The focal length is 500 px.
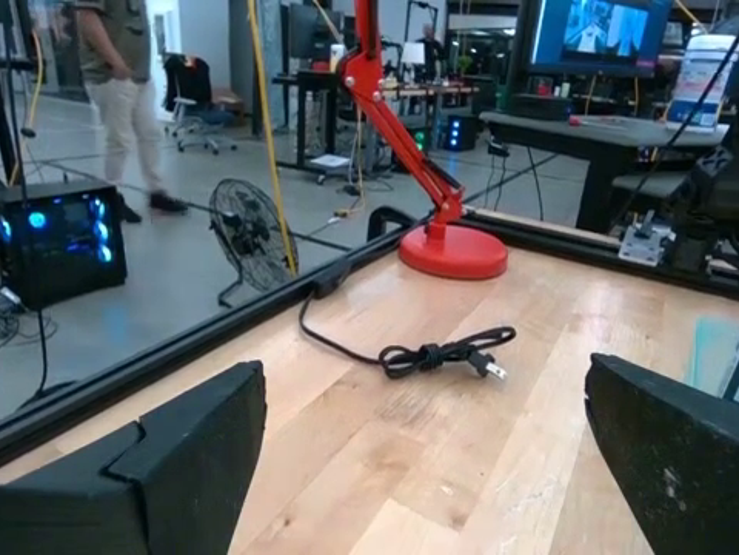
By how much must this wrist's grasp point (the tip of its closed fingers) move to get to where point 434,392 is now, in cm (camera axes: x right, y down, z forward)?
(4.4, 7.8, 31.4)

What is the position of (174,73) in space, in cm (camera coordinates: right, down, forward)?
(-200.6, -210.3, 515.6)

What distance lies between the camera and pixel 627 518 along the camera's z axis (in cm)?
31.3

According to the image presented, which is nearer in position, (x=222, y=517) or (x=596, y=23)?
(x=222, y=517)

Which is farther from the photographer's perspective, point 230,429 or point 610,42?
point 610,42

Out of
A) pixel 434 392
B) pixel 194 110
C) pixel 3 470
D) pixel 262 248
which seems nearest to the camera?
pixel 3 470

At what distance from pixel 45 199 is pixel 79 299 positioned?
45.6 cm

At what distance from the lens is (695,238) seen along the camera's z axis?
0.652 m

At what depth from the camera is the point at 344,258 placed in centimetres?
64.0

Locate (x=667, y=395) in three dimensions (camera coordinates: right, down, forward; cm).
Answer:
(4.9, 2.0, 8.1)

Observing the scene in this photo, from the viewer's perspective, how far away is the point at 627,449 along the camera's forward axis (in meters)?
0.089

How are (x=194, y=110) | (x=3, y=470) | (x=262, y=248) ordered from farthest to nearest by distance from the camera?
(x=194, y=110)
(x=262, y=248)
(x=3, y=470)

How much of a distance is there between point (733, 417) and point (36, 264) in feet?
8.408

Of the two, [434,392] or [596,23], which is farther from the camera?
[596,23]

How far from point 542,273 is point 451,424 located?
377 millimetres

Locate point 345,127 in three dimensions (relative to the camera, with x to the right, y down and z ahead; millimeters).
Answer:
(-244, -1547, 5157)

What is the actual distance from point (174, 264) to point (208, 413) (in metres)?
2.797

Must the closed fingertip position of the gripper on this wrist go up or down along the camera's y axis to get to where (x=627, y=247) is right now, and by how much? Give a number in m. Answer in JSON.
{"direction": "up", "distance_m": 0.066}

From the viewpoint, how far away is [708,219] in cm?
63.0

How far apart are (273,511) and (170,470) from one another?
271mm

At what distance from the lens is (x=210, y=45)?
5.362 meters

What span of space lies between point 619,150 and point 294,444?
1.018m

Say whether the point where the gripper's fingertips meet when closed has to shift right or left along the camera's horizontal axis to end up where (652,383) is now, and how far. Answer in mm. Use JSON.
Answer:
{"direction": "right", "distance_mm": 38}

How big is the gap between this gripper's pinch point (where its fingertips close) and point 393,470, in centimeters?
25.5

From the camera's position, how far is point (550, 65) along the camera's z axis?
4.108ft

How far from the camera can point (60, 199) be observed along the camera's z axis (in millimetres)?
2172

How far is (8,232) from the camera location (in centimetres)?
204.8
